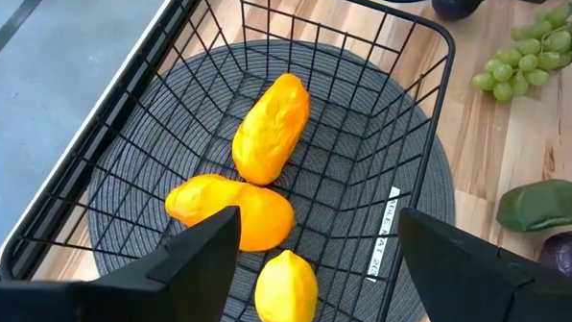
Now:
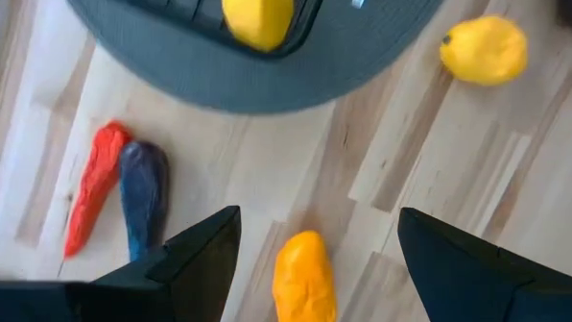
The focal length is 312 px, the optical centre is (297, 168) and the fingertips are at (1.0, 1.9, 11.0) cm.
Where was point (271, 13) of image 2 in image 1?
[301, 312]
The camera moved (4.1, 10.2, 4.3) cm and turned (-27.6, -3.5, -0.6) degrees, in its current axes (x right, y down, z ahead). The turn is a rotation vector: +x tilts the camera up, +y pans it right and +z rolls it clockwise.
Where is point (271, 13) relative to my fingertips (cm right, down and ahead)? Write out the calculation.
Same point in image 1: (301, 312)
Lens distortion: small
Without the rotation = (301, 312) rotated by (27.6, 3.5, 0.6) degrees = (319, 153)
Shift in y = 153 - 13 = 140 px
Pixels from centre = 153 - 168 = -15 px
Depth = (focal length * move down - pixels from centre * move ahead) / shift = (312 * 10.2 - (-15) * 4.3) / 140 = (3182.4 - (-64.5)) / 140 = 3246.9 / 140 = 23.2 cm
Right of the camera = (x - centre x) * depth / focal length = (271 - 297) * 23.2 / 312 = -1.9 cm
Down from the camera = (y - centre y) * depth / focal length = (13 - 168) * 23.2 / 312 = -11.5 cm
Offset = (right, down, depth) - fingertips = (-1.9, -11.5, 23.2) - (1.0, 1.9, 11.0) = (-2.9, -13.4, 12.2) cm
Between the fingers? no
